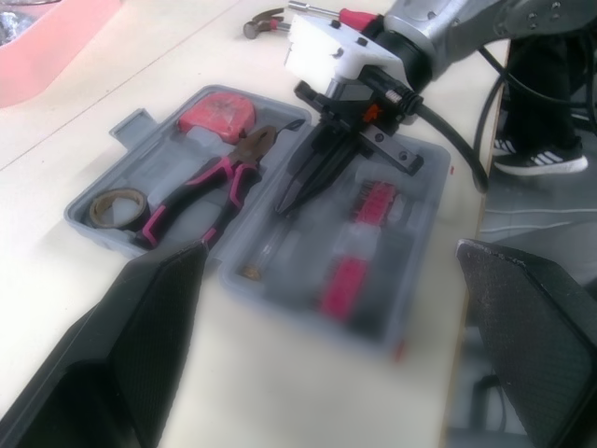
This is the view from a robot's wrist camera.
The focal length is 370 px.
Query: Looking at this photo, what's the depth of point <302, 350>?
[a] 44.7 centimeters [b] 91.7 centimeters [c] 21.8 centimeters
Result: c
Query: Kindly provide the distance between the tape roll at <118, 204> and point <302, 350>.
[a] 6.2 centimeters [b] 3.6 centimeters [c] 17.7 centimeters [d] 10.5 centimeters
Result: c
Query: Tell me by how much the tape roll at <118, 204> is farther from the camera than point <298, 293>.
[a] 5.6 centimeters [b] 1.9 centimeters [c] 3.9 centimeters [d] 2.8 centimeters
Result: c
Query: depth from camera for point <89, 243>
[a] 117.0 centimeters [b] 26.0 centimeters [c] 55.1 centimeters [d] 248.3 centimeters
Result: b
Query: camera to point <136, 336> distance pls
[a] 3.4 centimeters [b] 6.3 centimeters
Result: b
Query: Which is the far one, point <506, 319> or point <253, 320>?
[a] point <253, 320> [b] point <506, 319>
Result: a
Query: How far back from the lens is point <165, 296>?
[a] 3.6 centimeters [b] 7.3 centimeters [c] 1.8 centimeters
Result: b
